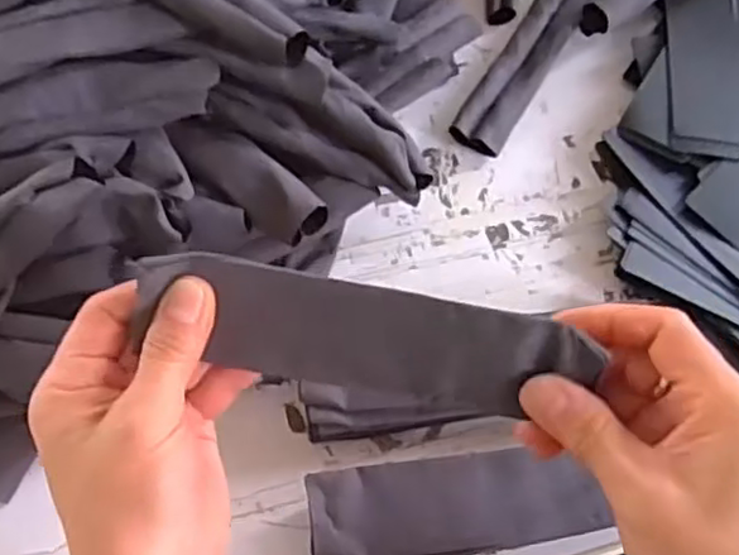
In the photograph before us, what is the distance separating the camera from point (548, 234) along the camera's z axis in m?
0.49

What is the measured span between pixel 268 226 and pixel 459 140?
0.15 m

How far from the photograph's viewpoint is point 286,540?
405 mm

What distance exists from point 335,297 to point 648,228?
245mm

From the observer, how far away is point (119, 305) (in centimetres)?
31.6

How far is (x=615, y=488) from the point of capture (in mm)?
290

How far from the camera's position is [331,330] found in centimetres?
31.5

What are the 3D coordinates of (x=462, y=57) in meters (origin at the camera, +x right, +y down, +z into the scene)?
(0.064, -0.148, 0.555)

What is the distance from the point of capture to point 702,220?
0.48m

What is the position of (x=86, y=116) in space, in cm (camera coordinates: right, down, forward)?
(-14.0, -7.8, 40.6)

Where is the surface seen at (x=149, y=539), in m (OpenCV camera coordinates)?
(-0.078, 0.094, 0.282)

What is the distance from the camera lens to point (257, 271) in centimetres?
31.5

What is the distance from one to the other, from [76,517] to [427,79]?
1.049 ft

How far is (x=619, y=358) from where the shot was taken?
321 millimetres

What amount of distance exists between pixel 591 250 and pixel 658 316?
0.19m

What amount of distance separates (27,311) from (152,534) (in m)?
0.17

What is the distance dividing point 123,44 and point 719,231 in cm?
34.9

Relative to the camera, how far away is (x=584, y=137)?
0.53 metres
